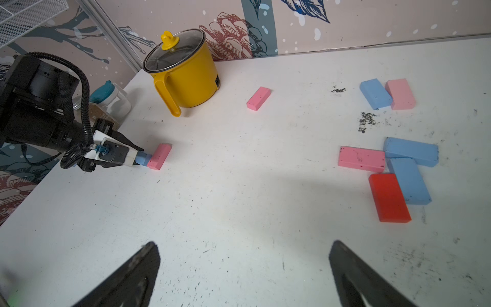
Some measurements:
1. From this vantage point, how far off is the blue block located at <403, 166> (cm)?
24.7 centimeters.
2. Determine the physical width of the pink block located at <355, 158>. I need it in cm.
3.2 centimeters.
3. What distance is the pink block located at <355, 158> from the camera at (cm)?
27.2 centimeters.
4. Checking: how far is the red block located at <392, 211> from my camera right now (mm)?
225 millimeters.
